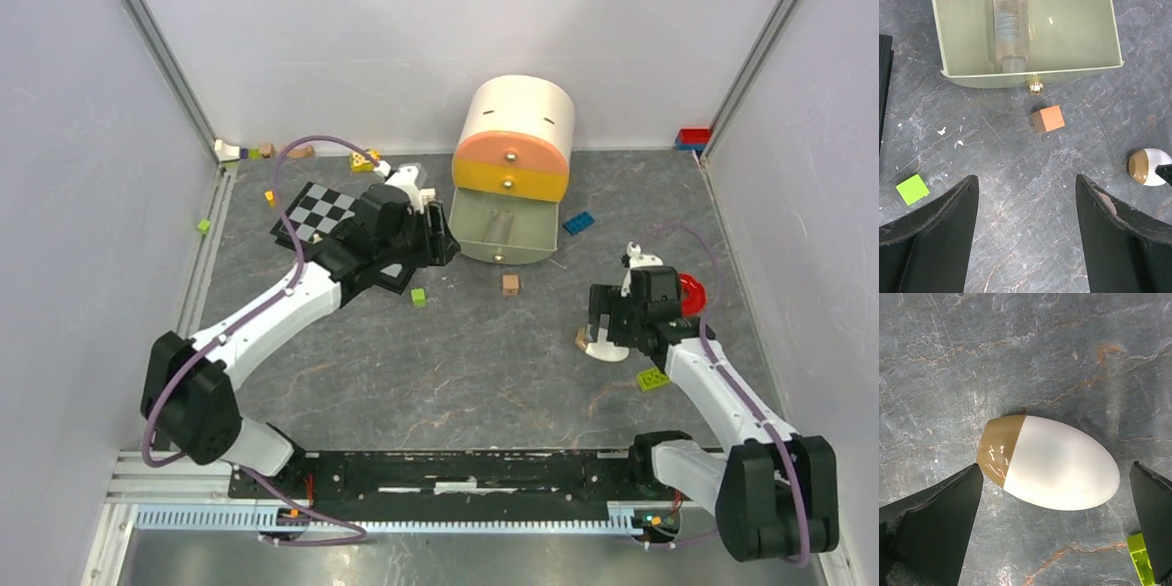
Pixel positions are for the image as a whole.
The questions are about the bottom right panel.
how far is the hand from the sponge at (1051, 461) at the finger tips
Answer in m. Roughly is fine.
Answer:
0.02
